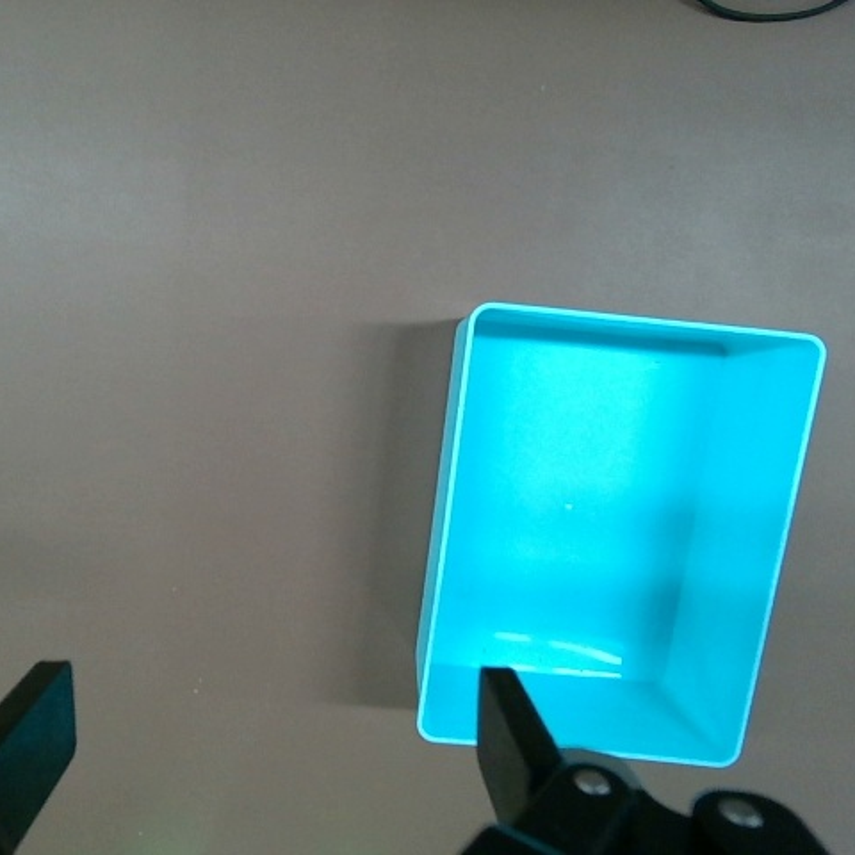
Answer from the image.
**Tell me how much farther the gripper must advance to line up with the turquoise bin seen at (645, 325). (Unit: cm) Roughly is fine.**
Roughly 31 cm ahead of the tips.

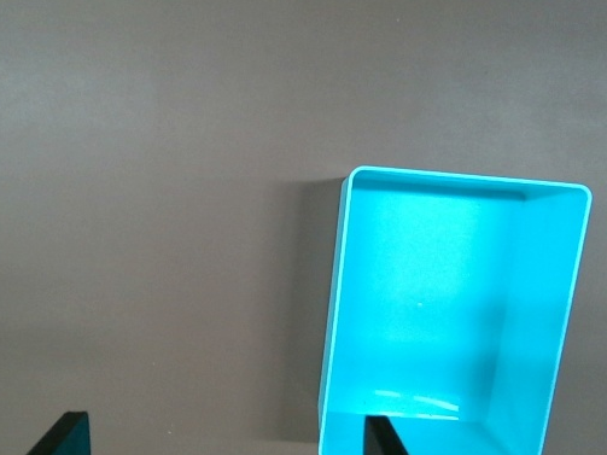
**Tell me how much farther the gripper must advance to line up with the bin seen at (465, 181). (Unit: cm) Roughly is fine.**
Roughly 34 cm ahead of the tips.

